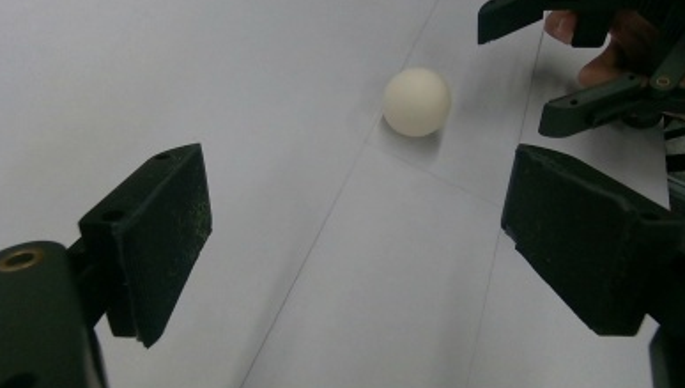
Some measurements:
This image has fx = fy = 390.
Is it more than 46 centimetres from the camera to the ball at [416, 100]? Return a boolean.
false
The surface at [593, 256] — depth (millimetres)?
65
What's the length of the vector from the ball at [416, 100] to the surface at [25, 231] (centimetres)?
20.1
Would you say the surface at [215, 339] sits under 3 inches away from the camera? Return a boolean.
false
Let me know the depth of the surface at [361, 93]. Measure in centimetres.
25.6
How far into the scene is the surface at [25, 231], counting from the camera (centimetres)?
16.6
